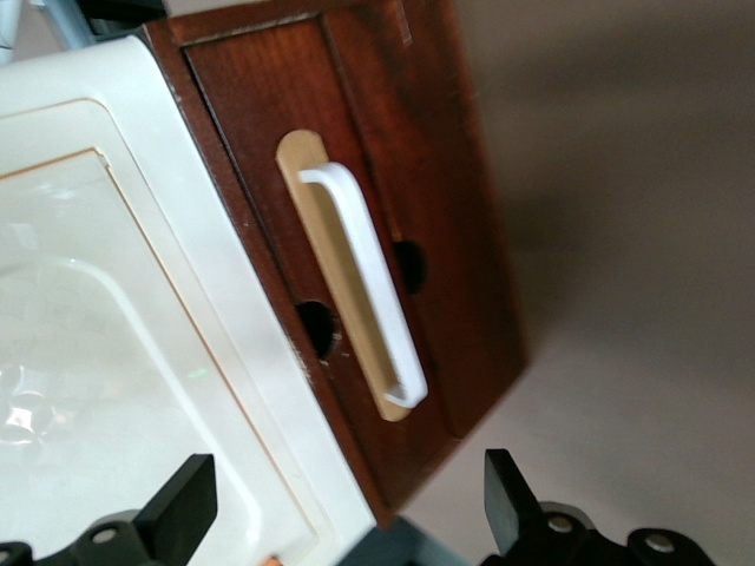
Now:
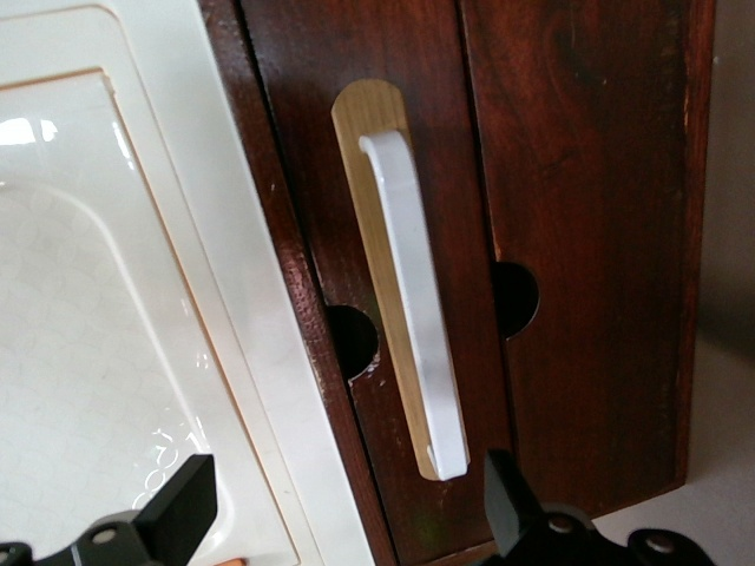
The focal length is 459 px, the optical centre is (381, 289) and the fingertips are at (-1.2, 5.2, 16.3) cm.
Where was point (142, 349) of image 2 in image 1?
[155, 388]
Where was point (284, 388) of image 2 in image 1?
[278, 384]
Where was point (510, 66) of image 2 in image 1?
[377, 111]
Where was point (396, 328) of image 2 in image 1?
[352, 307]
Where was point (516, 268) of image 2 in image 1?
[409, 244]
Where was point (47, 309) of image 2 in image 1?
[62, 376]
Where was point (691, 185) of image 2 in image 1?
[484, 170]
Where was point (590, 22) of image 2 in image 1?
[412, 80]
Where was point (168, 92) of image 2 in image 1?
[154, 160]
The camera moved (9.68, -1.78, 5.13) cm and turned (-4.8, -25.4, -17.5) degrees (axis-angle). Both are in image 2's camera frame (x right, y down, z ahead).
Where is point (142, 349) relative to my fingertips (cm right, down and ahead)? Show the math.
Match in image 1: (155, 388)
Lens distortion: small
Corrected for the turn = (155, 388) rotated by (4.8, 25.4, 17.5) degrees = (362, 305)
Shift in x = 362 - 142 = 220 px
Pixels from centre = 362 - 381 = -19 px
Depth = (focal length × move right - pixels from centre × move ahead) / shift = (459 × 9.68 - (-19) × 5.13) / 220 = (4443.12 - (-97.47)) / 220 = 4540.59 / 220 = 20.6 cm
Right of the camera = (x - centre x) × depth / focal length = (142 - 381) × 20.6 / 459 = -10.7 cm
Down from the camera = (y - centre y) × depth / focal length = (349 - 289) × 20.6 / 459 = 2.7 cm
From the fingertips = (right, down, depth) - fingertips = (-10.7, 2.7, 20.6) - (-1.2, 5.2, 16.3) = (-9.5, -2.5, 4.3) cm
If I closed now, would that point be between the fingertips? no
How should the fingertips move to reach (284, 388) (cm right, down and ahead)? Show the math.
Match in image 1: (278, 384)
Lens distortion: small
Corrected for the turn = (278, 384) rotated by (4.8, 25.4, 17.5) degrees = (464, 340)
Shift in x = 464 - 284 = 180 px
Pixels from centre = 464 - 381 = 83 px
Depth = (focal length × move right - pixels from centre × move ahead) / shift = (459 × 9.68 - 83 × 5.13) / 180 = (4443.12 - 425.79) / 180 = 4017.33 / 180 = 22.3 cm
Right of the camera = (x - centre x) × depth / focal length = (284 - 381) × 22.3 / 459 = -4.7 cm
Down from the camera = (y - centre y) × depth / focal length = (388 - 289) × 22.3 / 459 = 4.8 cm
From the fingertips = (right, down, depth) - fingertips = (-4.7, 4.8, 22.3) - (-1.2, 5.2, 16.3) = (-3.5, -0.4, 6.0) cm
If I closed now, would that point be between the fingertips? no
